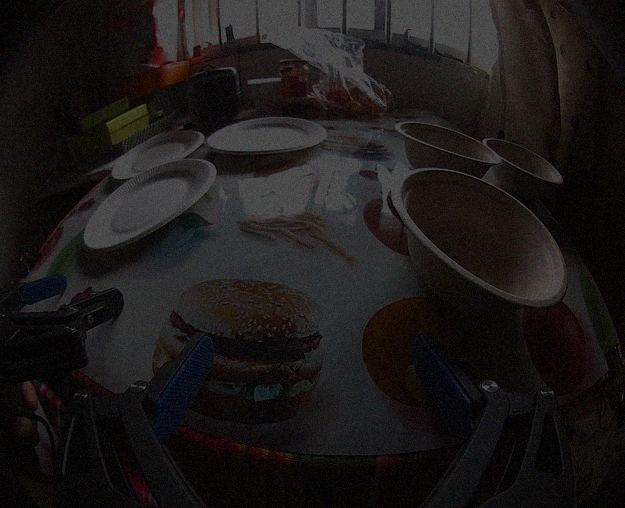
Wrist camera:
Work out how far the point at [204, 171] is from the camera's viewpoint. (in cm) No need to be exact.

23

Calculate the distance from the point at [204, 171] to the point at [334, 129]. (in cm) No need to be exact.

24

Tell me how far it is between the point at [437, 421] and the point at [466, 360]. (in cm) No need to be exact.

4

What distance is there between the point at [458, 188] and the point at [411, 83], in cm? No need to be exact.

66

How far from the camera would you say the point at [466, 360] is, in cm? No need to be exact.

10

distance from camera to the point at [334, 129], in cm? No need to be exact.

36

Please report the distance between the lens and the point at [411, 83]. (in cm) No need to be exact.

54

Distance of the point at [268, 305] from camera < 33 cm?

yes

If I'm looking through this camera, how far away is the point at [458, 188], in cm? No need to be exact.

16

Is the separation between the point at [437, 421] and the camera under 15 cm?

yes

